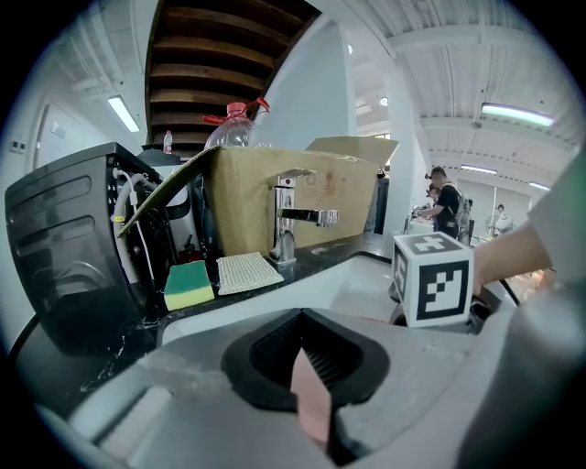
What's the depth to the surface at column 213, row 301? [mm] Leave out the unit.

155

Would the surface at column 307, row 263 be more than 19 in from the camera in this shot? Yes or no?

No.

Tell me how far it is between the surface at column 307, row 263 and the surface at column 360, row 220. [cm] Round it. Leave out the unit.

34

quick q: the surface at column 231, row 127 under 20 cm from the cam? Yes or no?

No.

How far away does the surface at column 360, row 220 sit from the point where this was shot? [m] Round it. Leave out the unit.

0.51

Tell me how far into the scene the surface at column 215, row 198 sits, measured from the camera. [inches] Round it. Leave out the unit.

11

